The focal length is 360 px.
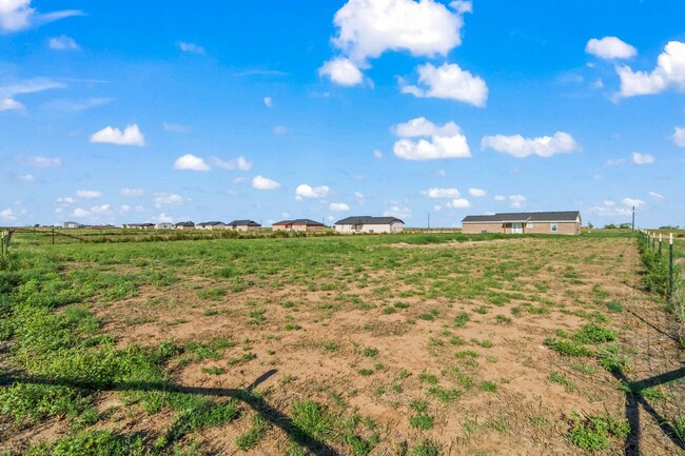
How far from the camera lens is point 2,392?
16.5 ft

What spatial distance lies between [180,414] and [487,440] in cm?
372

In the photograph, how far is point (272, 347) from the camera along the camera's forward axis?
7039 millimetres

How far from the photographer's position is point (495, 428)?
441cm

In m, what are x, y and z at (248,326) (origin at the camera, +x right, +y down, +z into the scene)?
(-2.16, 2.27, 8.29)

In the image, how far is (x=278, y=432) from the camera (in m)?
4.29

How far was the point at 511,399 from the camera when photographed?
5062 mm

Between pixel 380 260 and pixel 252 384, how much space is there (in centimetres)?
1602

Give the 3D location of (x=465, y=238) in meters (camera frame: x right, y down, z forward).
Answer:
(16.61, 1.43, 48.84)

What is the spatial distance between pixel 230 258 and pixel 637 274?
20.5 m

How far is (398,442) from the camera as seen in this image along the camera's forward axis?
4133 mm

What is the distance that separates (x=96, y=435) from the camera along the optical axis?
13.1 feet

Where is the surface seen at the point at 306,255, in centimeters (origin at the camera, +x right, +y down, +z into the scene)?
(-239, 180, 2378)

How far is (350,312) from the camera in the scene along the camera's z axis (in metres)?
9.65

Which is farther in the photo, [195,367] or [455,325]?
[455,325]

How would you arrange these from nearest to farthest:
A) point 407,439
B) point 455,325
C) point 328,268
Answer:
point 407,439, point 455,325, point 328,268

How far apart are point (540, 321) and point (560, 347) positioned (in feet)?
6.95

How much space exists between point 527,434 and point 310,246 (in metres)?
26.7

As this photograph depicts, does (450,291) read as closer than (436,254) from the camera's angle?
Yes

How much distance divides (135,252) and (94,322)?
1698 centimetres

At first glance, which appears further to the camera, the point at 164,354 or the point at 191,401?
the point at 164,354

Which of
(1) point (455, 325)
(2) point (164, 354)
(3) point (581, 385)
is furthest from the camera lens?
(1) point (455, 325)

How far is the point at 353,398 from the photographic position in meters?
5.06
